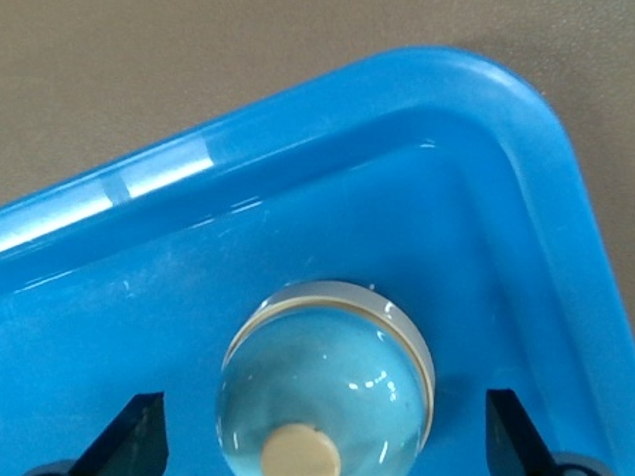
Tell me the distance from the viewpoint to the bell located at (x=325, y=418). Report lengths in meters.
about 0.136 m
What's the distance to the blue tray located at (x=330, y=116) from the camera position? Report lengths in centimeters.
about 12.7 cm
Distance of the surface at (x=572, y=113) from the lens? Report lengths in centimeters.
about 14.5 cm
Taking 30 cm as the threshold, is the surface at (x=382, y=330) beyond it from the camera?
no
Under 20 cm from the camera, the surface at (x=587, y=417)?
yes
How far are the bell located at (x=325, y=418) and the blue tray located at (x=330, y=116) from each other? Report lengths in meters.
about 0.073 m
